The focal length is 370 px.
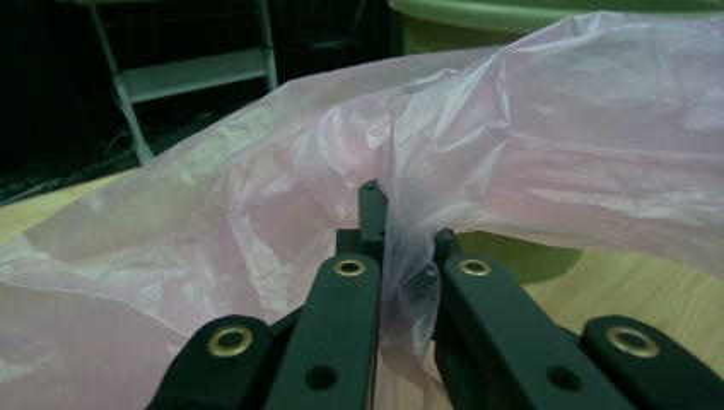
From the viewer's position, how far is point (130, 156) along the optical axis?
1762 millimetres

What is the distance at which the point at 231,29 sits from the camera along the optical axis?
1.900 m

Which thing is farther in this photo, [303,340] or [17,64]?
[17,64]

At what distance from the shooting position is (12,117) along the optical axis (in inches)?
55.11

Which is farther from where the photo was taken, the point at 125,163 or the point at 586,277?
the point at 125,163

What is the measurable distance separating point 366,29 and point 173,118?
3.862 ft

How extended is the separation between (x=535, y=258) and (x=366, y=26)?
6.606ft

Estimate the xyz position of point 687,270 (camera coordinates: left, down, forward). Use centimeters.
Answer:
(-27.7, 5.6, 31.3)

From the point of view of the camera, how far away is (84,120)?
4.714ft

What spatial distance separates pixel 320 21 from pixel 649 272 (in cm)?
221.9

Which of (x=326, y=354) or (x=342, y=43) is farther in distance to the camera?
(x=342, y=43)

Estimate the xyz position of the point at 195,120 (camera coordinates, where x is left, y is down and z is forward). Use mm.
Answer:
(956, -487, 2120)

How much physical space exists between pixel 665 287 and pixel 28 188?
6.728ft

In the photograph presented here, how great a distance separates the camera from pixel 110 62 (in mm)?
1559

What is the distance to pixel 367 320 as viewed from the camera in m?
0.062

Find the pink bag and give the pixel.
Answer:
(514, 163)

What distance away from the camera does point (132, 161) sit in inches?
68.11

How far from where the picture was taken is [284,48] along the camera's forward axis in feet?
6.893
